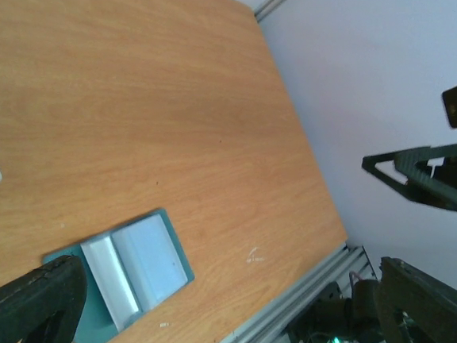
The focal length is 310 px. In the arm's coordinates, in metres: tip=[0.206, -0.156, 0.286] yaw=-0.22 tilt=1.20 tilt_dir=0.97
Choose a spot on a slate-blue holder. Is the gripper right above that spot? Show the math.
Slate-blue holder: at (136, 263)
Where the gripper would land: (4, 332)
Error right in the image: about 0.103 m
Error up in the image: about 0.078 m
Image right, in the arm's axes = (cos(yaw), sin(yaw)) = (cos(-0.22), sin(-0.22)) = (0.976, -0.218)
Image up, in the arm's axes = (-sin(yaw), cos(yaw)) = (0.218, 0.976)
Move = error right * image right + error up * image up = 0.103 * (0.976, -0.218) + 0.078 * (0.218, 0.976) = (0.118, 0.054) m
Goal = tip + move = (0.206, -0.156) + (0.118, 0.054) = (0.324, -0.102) m
Distance to move = sqrt(0.118^2 + 0.054^2) = 0.130 m
Lined up (within 0.02 m)? 0.130 >= 0.02, so no
